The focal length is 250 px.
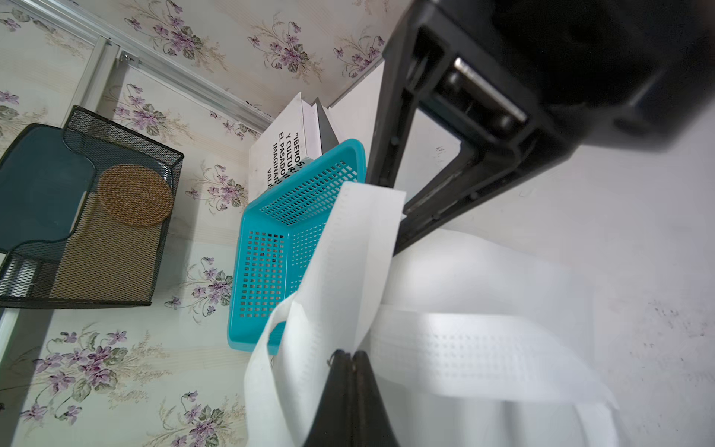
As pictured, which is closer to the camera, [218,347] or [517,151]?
[517,151]

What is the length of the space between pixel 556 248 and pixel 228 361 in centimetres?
57.7

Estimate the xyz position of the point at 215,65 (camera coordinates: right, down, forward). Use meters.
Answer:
(-0.323, -0.340, 0.588)

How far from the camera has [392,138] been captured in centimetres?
8.8

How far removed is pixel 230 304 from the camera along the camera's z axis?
19.21 inches

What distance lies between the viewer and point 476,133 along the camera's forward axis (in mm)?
85

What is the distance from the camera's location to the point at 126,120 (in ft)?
1.657

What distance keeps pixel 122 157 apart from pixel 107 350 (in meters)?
0.289

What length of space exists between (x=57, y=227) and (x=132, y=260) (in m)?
0.090

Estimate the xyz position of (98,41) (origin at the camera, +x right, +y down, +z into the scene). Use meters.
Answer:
(-0.490, -0.323, 0.481)

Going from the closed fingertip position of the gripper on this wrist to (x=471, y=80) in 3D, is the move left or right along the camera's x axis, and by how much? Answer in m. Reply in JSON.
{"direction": "right", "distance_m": 0.033}

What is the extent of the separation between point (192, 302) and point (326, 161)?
38.2cm

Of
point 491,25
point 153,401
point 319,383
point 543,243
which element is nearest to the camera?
point 491,25

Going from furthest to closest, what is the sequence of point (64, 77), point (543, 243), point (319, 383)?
point (64, 77) → point (543, 243) → point (319, 383)

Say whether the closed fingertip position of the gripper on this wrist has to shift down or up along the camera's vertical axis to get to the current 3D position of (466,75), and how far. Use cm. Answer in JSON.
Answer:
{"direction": "up", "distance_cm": 8.8}

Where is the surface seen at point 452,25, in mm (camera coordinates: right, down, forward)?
(25, -46, 64)

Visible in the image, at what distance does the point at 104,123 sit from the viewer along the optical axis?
0.392 meters

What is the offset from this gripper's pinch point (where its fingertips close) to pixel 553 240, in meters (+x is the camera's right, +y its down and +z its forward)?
(0.204, -0.032, 0.160)

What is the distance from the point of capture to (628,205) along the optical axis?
22.5 cm

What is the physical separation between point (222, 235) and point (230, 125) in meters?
0.293

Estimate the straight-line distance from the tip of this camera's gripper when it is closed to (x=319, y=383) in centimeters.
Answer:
1.6

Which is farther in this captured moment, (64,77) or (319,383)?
(64,77)

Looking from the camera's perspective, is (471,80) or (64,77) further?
(64,77)

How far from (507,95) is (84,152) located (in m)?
0.538

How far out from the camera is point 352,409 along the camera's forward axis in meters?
0.068

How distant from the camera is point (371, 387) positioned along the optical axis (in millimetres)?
74

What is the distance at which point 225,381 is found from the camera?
1.616ft
